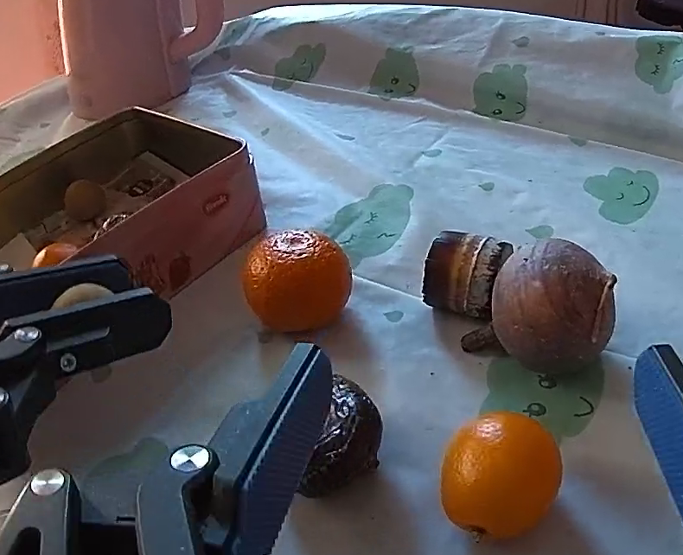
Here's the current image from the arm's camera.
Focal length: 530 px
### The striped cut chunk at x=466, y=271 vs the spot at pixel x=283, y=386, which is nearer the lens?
The spot at pixel x=283, y=386

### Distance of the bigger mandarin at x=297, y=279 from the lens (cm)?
20.8 centimeters

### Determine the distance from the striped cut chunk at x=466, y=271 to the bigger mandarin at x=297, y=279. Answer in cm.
6.6 centimeters

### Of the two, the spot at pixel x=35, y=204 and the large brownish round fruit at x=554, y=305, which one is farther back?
The spot at pixel x=35, y=204

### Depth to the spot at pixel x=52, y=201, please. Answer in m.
0.329 meters

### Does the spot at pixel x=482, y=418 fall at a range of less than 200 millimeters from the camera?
Yep

